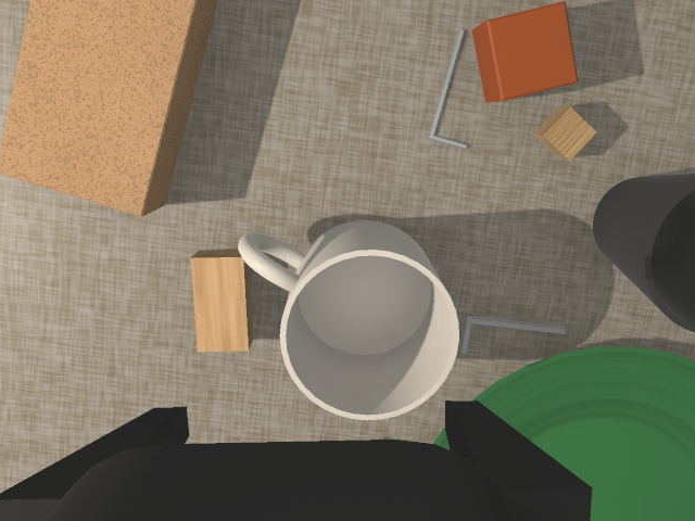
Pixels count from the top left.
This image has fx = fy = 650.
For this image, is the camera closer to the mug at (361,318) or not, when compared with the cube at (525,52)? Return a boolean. false
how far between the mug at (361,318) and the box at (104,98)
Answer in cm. Straight line: 19.6 cm.
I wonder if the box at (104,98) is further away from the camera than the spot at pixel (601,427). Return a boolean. false
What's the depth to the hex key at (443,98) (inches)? 15.3 in from the camera.
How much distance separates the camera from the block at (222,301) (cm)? It's 39.5 cm away.
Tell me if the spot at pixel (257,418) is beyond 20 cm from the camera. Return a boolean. true
